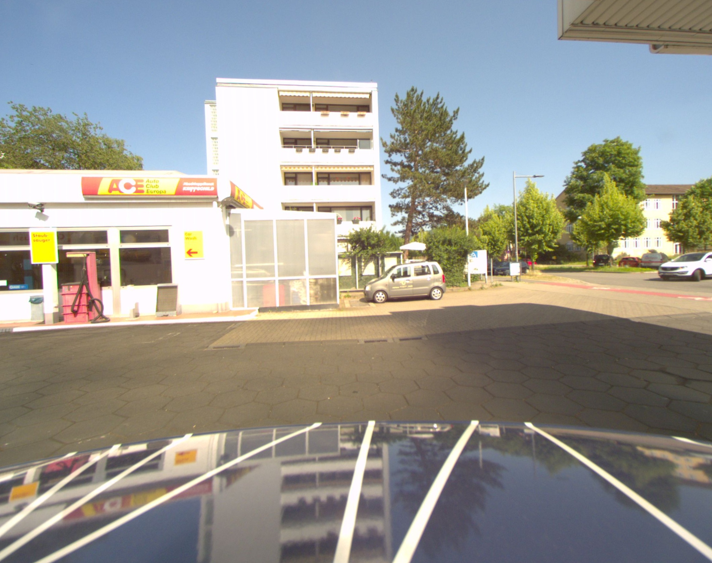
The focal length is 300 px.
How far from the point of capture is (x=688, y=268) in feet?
54.9

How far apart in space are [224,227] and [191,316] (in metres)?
3.04

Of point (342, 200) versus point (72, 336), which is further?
point (342, 200)

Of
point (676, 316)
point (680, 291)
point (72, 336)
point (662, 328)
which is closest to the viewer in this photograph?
point (662, 328)

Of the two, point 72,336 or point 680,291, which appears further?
point 680,291

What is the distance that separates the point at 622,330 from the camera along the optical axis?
6.68 m

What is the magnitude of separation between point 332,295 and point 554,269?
31.8 metres

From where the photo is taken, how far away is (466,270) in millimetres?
16341

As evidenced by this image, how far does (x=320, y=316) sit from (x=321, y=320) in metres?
0.66

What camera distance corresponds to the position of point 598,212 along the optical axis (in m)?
26.1

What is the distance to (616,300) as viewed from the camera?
10674 millimetres

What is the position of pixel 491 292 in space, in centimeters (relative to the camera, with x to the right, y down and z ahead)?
(683, 53, 1493)

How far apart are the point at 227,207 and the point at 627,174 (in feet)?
198

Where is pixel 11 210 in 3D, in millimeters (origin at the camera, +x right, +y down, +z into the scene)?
(-10105, -2120, 9481)

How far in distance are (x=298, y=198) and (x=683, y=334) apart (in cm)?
2040

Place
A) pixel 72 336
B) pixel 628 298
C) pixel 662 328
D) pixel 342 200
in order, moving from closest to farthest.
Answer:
pixel 662 328 → pixel 72 336 → pixel 628 298 → pixel 342 200

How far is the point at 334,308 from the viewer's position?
1079cm

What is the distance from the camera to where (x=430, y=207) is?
2675 cm

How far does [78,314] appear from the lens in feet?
30.2

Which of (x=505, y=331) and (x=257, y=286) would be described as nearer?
(x=505, y=331)

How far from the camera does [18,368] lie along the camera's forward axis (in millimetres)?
5927

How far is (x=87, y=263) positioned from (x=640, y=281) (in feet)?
92.2

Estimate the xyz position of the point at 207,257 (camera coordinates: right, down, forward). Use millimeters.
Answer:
(-4697, -787, 9940)
